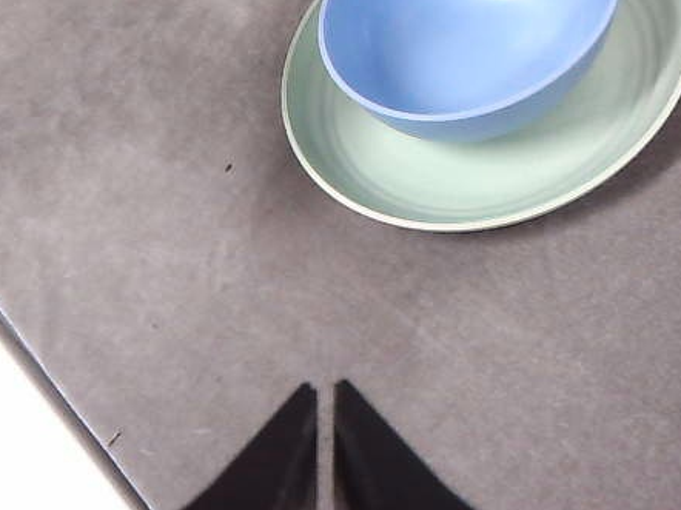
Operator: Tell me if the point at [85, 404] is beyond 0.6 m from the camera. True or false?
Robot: False.
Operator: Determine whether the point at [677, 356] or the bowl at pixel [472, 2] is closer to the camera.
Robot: point at [677, 356]
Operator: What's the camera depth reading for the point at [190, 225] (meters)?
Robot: 0.387
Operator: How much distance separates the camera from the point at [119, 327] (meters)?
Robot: 0.376
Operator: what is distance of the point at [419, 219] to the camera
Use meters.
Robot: 0.322
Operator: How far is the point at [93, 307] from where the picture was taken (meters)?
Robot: 0.388
